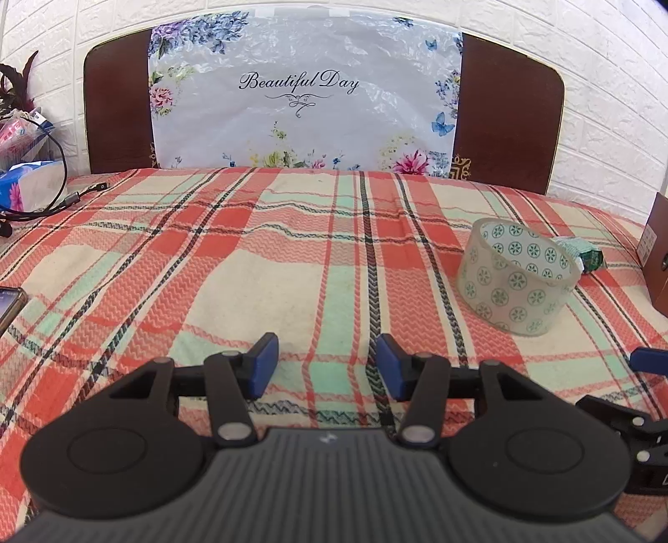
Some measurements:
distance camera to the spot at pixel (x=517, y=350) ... 6.2 inches.
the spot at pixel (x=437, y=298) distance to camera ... 7.7 inches.
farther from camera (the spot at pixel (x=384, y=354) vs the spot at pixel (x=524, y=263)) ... The spot at pixel (x=524, y=263).
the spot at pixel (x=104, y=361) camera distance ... 5.2 inches.
